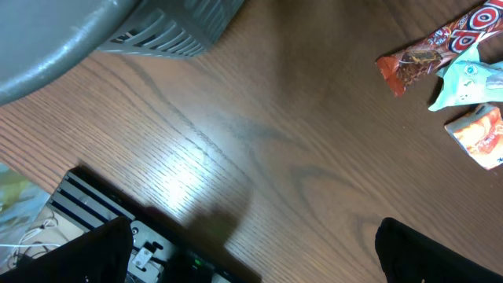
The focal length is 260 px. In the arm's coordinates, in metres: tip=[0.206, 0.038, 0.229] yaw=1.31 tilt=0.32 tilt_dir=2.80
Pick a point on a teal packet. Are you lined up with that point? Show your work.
Teal packet: pixel (472, 78)
Going straight down, the gripper lands at: (248, 141)
Gap right in the picture ≈ 0.249 m
Gap up in the picture ≈ 0.079 m
Picture right, in the arm's axes = (cos(yaw), sin(yaw)) = (cos(1.31), sin(1.31)) = (0.258, 0.966)
Picture up, in the arm's axes = (-sin(yaw), cos(yaw)) = (-0.966, 0.258)
Move = gap right * picture right + gap up * picture up = 0.249 * (0.258, 0.966) + 0.079 * (-0.966, 0.258) = (-0.012, 0.261) m
Target = tip + move = (0.206, 0.038) + (-0.012, 0.261) = (0.194, 0.299) m
Distance to move = sqrt((-0.012)^2 + 0.261^2) = 0.261 m
Lined up (within 0.02 m)? 0.261 >= 0.02, so no
